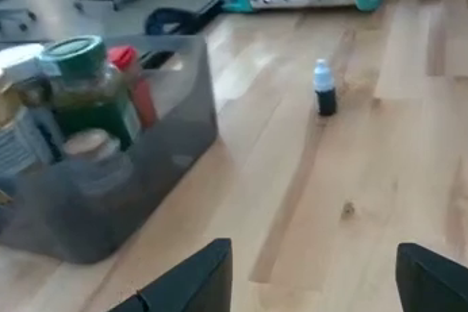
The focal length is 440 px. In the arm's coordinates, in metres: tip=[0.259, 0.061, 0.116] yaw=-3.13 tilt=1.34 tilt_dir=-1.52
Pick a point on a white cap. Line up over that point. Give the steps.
White cap: at (15, 58)
Going straight down, the gripper lands: below the image
Error right in the image ≈ -0.191 m
Error up in the image ≈ 0.217 m
Image right, in the arm's axes = (cos(yaw), sin(yaw)) = (cos(-3.13), sin(-3.13)) = (-1.000, -0.012)
Image up, in the arm's axes = (-sin(yaw), cos(yaw)) = (0.012, -1.000)
Move = error right × image right + error up × image up = -0.191 × (-1.000, -0.012) + 0.217 × (0.012, -1.000) = (0.194, -0.215) m
Target = tip + move = (0.259, 0.061) + (0.194, -0.215) = (0.453, -0.154) m
Distance to move = √(0.194² + (-0.215)²) = 0.290 m
Lined up to begin with (within 0.02 m)? 0.290 ≥ 0.02, so no
